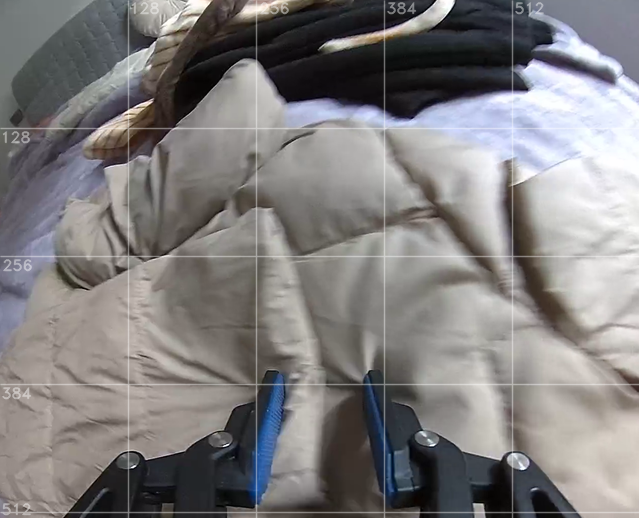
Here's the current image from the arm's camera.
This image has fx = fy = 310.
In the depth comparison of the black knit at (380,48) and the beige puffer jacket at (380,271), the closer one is the beige puffer jacket.
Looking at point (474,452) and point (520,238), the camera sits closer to point (474,452).
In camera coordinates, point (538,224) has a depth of 11.0 centimetres.
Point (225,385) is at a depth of 11.8 centimetres.
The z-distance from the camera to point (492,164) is 13.4 centimetres.
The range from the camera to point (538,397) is 8.1 centimetres.
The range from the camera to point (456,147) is 14.2 centimetres.
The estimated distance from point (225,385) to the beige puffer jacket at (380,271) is 7.8 centimetres.
